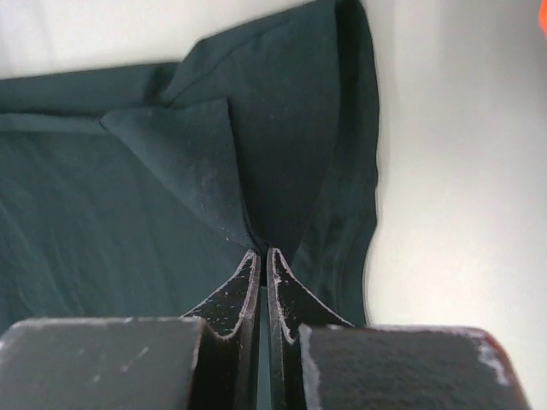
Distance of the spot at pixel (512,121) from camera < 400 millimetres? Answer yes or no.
Yes.
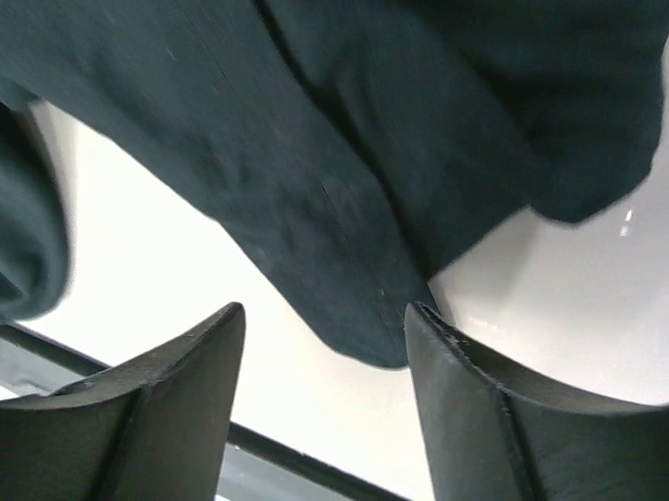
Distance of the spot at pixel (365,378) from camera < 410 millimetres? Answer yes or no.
Yes.
